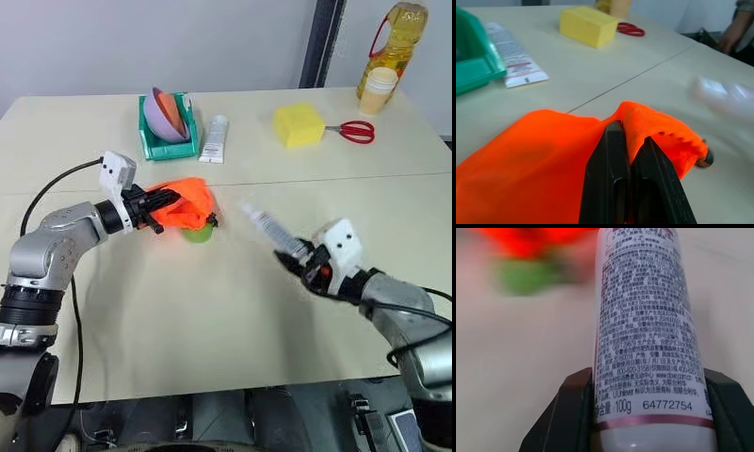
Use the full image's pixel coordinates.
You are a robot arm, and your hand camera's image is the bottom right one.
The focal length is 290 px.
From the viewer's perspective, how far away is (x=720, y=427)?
64 mm

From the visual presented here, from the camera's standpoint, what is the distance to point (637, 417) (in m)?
0.062

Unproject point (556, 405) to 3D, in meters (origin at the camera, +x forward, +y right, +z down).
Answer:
(0.067, -0.011, 0.015)

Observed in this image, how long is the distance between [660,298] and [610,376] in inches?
1.04

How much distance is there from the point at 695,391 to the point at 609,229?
6.6cm

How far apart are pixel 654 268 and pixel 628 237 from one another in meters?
0.016

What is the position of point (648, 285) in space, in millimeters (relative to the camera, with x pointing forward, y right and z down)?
(81, 12, -15)

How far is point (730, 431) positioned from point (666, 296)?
1.55 inches

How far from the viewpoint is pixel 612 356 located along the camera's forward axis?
72 millimetres

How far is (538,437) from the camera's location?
61 millimetres

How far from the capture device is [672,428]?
0.061 metres

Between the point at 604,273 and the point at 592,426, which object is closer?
the point at 592,426

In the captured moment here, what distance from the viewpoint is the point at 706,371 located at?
0.261ft

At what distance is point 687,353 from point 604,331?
2.3 centimetres

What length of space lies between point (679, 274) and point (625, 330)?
31mm

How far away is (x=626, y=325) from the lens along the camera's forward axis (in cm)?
7.5

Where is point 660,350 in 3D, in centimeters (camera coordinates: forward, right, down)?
(7.0, 1.4, 0.3)

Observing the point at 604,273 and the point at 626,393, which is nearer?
the point at 626,393

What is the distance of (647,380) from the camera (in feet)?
0.216

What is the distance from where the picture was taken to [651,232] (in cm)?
9.6
